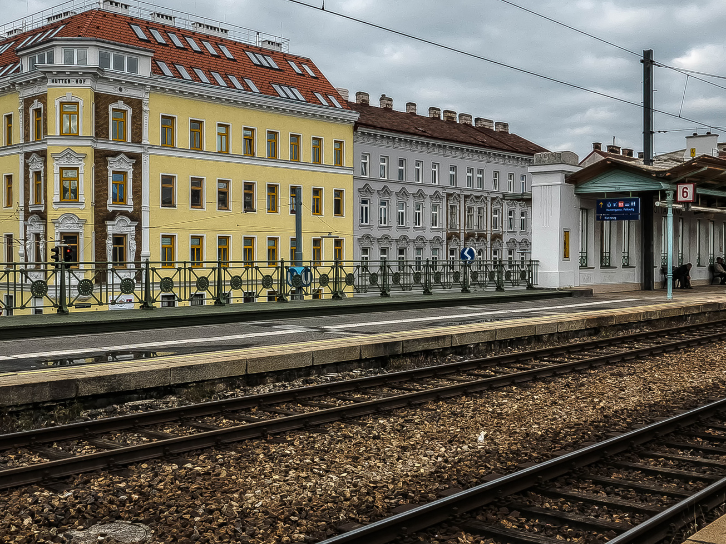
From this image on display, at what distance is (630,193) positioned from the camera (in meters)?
26.9

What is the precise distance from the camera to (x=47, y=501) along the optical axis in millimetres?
5953

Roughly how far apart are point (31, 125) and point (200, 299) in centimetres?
2769

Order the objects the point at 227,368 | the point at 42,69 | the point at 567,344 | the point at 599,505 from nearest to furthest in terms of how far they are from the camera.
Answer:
the point at 599,505
the point at 227,368
the point at 567,344
the point at 42,69

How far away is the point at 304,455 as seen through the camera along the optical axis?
24.1ft

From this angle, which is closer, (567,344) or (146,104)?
(567,344)

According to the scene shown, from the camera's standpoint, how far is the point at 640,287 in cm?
2897

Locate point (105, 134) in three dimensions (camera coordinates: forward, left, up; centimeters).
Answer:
(4340, 1386, 741)

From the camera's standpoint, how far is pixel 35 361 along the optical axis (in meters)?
10.6

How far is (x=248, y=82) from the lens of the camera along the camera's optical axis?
164 feet

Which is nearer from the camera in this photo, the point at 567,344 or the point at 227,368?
the point at 227,368

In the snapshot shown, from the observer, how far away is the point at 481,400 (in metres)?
9.93

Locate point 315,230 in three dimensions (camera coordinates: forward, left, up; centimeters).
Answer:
(5321, 313, 273)

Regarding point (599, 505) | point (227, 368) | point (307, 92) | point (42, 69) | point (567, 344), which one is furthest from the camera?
point (307, 92)

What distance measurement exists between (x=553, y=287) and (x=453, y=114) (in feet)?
151

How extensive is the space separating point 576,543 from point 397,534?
116 centimetres

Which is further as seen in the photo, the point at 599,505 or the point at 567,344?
the point at 567,344

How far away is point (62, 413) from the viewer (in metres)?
8.89

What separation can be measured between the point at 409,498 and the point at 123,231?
133ft

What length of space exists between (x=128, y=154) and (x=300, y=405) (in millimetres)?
37866

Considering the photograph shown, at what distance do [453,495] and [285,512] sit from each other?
1.20 m

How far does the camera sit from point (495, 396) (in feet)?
33.4

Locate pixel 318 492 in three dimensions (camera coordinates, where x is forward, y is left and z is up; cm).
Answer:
(629, 35, -172)
